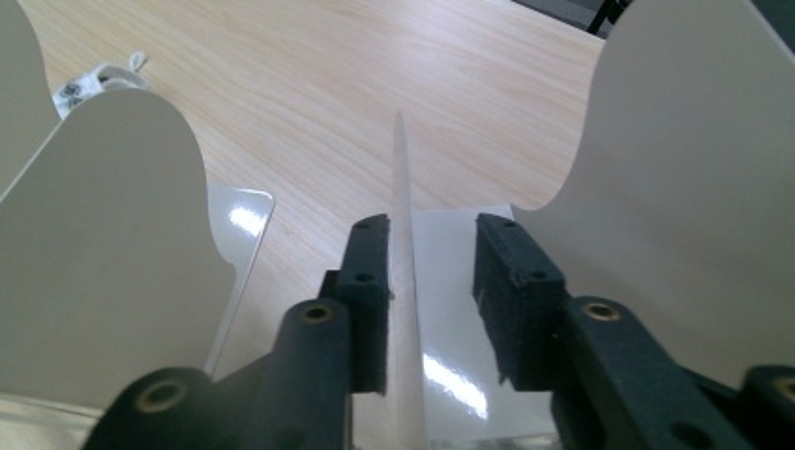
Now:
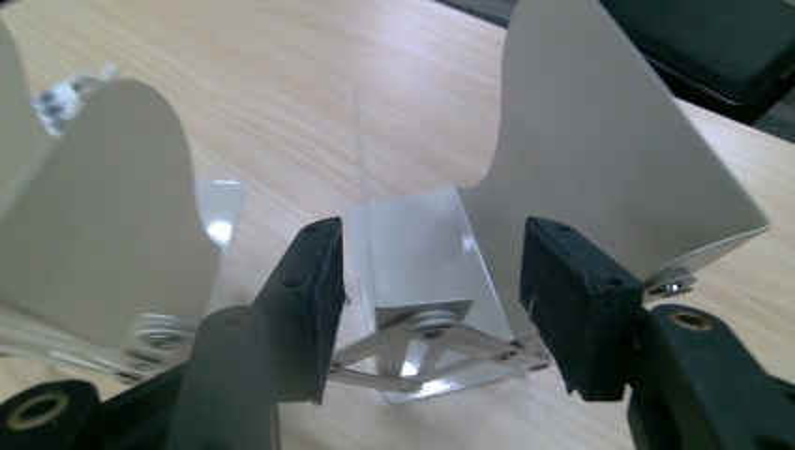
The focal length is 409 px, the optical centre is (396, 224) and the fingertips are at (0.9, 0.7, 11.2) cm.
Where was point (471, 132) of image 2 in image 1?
[524, 135]
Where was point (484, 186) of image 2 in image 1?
[551, 207]
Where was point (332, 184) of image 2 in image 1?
[372, 190]
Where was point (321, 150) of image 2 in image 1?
[360, 152]
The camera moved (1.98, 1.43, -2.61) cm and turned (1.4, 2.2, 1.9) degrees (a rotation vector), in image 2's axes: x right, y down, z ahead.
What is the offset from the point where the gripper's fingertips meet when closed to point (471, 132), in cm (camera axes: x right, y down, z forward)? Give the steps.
Same point in image 1: (524, 135)
Lens distortion: small
Corrected for the turn = (524, 135) rotated by (-1.4, -2.2, -1.9) degrees = (504, 142)
Disparity in x = 504 - 471 = 33 px
Pixels from centre = 504 - 396 = 108 px
Depth = (focal length × move right - pixels from centre × move ahead) / disparity = (409 × 1.98 - 108 × (-2.61)) / 33 = (809.82 - (-281.88)) / 33 = 1091.7 / 33 = 33.1 cm
Right of the camera = (x - centre x) × depth / focal length = (471 - 396) × 33.1 / 409 = 6.1 cm
Down from the camera = (y - centre y) × depth / focal length = (132 - 224) × 33.1 / 409 = -7.4 cm
Offset = (right, down, depth) - fingertips = (6.1, -7.4, 33.1) - (0.9, 0.7, 11.2) = (5.2, -8.1, 21.9) cm
Would closing now pinch that exact spot? no
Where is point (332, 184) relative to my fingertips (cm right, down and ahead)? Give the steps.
Same point in image 1: (372, 190)
Lens distortion: small
Corrected for the turn = (372, 190) rotated by (-1.4, -2.2, -1.9) degrees = (355, 201)
Disparity in x = 355 - 332 = 23 px
Pixels from centre = 355 - 396 = -41 px
Depth = (focal length × move right - pixels from centre × move ahead) / disparity = (409 × 1.98 - (-41) × (-2.61)) / 23 = (809.82 - 107.01) / 23 = 702.81 / 23 = 30.6 cm
Right of the camera = (x - centre x) × depth / focal length = (332 - 396) × 30.6 / 409 = -4.8 cm
Down from the camera = (y - centre y) × depth / focal length = (184 - 224) × 30.6 / 409 = -3.0 cm
Offset = (right, down, depth) - fingertips = (-4.8, -3.0, 30.6) - (0.9, 0.7, 11.2) = (-5.7, -3.7, 19.4) cm
Would closing now pinch that exact spot? no
